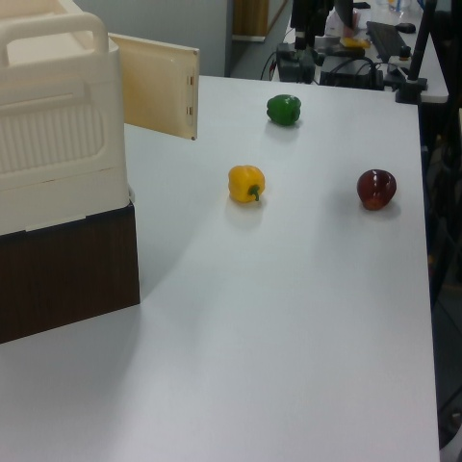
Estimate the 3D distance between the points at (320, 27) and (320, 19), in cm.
1.5
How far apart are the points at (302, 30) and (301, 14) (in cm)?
3.4
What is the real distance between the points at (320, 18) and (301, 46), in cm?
10.2
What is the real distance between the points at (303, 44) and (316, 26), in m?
0.094
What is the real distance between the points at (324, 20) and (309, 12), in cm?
7.6
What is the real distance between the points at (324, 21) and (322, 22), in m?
0.004
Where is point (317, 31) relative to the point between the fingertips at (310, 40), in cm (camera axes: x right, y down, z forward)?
2.1, -2.8, 2.6
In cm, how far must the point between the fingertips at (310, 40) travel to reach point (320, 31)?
4.4
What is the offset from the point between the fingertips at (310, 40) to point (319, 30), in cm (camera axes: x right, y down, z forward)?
2.4, -2.9, 2.2
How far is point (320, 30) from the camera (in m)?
1.202
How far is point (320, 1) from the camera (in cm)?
111.1
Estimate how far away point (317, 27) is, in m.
1.204
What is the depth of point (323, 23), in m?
1.192
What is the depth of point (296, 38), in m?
1.135
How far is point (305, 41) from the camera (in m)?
1.137
